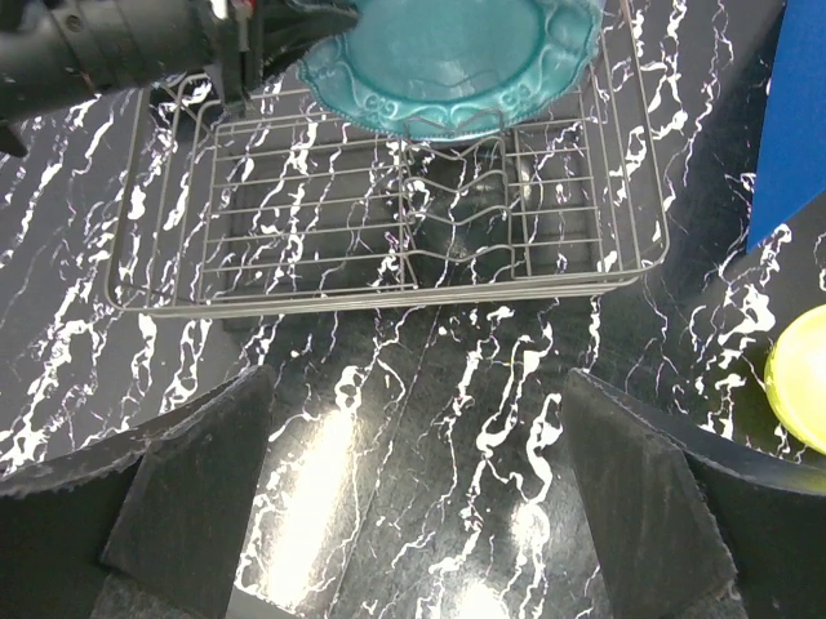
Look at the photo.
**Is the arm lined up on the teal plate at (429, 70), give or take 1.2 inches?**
no

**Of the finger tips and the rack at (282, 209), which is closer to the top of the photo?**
the rack at (282, 209)

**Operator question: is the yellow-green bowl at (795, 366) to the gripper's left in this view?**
no

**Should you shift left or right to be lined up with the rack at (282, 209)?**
left

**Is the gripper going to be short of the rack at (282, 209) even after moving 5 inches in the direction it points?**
yes

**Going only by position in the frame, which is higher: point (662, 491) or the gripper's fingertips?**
the gripper's fingertips

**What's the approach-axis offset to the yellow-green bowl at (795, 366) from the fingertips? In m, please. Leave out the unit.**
0.129

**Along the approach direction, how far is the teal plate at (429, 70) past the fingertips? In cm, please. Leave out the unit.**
30.2

